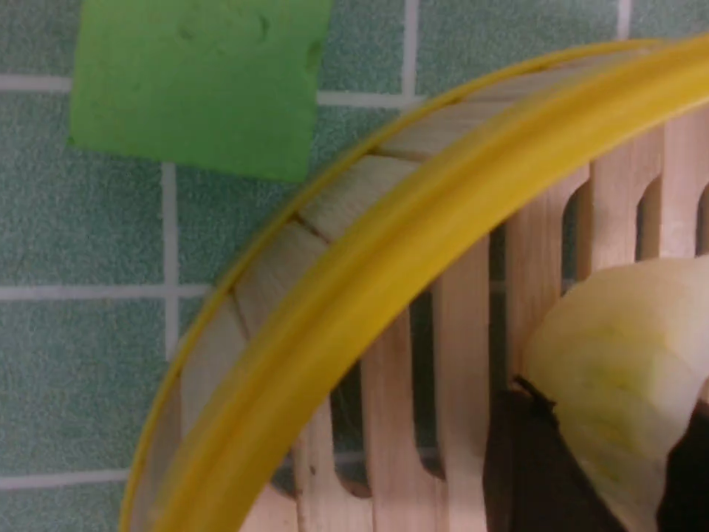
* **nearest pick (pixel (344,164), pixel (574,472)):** pixel (574,472)
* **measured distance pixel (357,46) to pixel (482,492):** 9.2 centimetres
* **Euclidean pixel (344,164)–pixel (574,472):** 7.3 centimetres
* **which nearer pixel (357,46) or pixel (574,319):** pixel (574,319)
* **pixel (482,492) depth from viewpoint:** 12.8 centimetres
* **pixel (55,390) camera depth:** 13.2 centimetres
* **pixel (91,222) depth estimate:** 12.9 centimetres
